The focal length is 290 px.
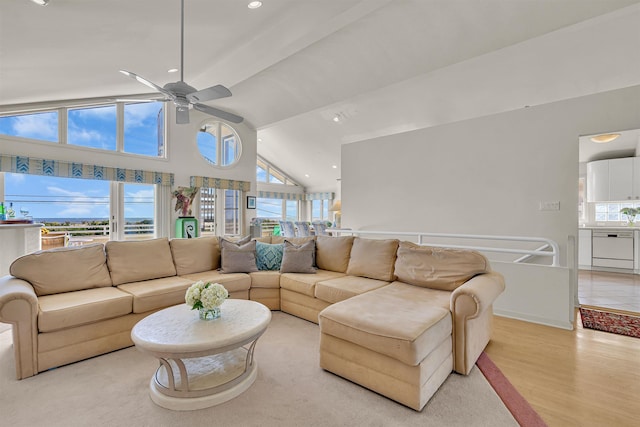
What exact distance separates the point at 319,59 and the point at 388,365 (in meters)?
4.50

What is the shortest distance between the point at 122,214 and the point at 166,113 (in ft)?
7.48

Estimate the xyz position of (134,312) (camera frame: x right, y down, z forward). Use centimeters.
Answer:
(-165, 88, 260)

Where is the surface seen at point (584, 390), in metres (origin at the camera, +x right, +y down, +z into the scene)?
(1.76, 1.18, 1.94)

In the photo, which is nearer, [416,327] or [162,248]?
[416,327]

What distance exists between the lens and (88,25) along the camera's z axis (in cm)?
258

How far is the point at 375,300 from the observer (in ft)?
7.63

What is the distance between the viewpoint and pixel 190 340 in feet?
5.74

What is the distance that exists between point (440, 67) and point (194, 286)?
13.8ft

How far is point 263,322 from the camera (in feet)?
6.70

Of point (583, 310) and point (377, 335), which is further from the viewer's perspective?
point (583, 310)

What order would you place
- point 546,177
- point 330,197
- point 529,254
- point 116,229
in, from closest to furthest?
point 529,254 < point 546,177 < point 116,229 < point 330,197

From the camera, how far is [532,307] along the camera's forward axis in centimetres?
314

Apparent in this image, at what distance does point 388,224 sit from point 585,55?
3489 mm

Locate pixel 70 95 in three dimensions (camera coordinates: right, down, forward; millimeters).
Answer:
(-3939, -1863, 4605)

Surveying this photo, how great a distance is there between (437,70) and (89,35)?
13.6ft

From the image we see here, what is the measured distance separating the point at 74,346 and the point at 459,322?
2944 millimetres

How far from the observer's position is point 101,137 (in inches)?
214

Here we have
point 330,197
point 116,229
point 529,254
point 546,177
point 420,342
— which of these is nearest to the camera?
point 420,342

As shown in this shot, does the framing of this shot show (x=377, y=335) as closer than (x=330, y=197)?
Yes

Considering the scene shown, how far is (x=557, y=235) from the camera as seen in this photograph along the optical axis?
371 cm

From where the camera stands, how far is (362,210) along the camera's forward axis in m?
5.68

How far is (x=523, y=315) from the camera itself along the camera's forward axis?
3.19m
